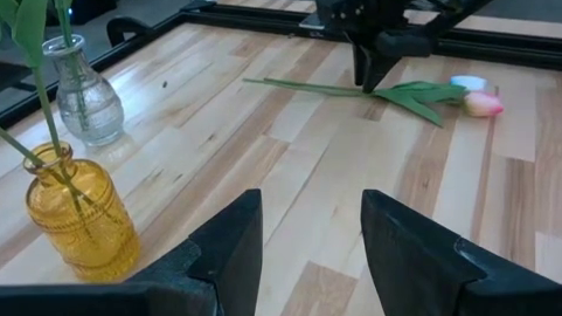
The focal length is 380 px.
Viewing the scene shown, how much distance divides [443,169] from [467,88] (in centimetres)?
14.9

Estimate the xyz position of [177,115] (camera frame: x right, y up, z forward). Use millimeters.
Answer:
(-149, 61, 538)

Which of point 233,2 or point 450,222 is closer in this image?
point 450,222

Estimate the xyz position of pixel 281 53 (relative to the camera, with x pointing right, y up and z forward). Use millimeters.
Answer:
(0, 184, 661)

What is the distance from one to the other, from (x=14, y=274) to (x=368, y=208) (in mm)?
385

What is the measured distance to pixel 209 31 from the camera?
767 millimetres

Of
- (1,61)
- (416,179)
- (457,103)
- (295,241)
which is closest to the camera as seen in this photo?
(295,241)

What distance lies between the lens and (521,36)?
60.2cm

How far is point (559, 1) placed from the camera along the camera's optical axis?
2.583m

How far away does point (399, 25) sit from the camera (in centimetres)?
45.6

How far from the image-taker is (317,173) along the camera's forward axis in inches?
16.77

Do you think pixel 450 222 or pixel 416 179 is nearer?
pixel 450 222

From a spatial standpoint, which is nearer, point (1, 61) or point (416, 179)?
point (416, 179)

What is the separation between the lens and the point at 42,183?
0.284 meters

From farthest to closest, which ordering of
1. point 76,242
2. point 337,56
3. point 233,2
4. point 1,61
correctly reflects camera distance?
point 1,61
point 233,2
point 337,56
point 76,242

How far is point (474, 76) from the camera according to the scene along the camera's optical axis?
0.556m

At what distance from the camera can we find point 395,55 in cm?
41.7

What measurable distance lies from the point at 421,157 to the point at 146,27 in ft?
1.939

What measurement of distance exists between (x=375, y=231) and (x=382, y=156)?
0.359m

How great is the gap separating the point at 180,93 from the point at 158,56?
15.5cm

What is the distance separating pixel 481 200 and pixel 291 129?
0.233 metres

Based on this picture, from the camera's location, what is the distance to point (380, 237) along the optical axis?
9.1 centimetres

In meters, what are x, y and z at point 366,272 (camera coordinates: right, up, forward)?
(0.073, -0.098, 0.329)
